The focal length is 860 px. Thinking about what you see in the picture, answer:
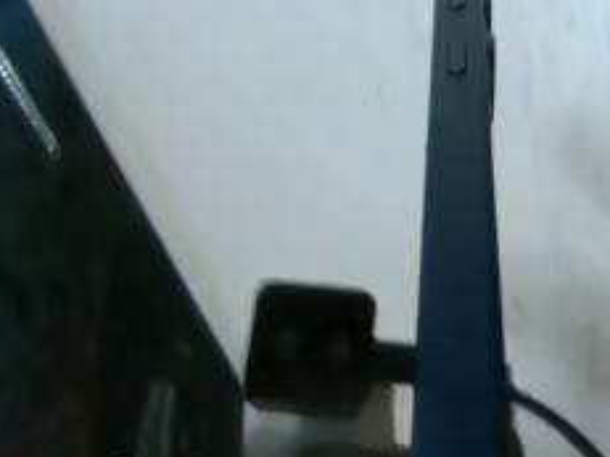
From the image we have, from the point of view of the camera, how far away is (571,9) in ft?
1.456

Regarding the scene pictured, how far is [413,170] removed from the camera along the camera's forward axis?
51.4 cm

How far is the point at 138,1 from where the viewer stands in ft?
1.429

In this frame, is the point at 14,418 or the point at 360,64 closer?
the point at 360,64

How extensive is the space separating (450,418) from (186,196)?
0.450m

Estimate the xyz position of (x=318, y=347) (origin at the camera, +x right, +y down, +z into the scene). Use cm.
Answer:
(0.6, 4.1, 30.5)

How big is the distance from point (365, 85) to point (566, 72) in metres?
0.115

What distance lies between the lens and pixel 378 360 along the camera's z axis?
12.11 inches

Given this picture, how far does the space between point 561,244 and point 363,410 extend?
30.9cm

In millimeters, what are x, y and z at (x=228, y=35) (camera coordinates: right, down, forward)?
(-37, -98, 449)

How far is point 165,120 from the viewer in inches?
19.05

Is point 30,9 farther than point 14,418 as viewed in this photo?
No

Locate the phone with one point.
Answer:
(460, 228)

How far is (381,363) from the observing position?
30.7cm

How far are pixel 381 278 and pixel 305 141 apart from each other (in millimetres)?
125

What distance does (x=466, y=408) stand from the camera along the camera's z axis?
80mm

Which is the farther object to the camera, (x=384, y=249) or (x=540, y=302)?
(x=540, y=302)

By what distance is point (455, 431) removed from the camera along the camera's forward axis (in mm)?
79
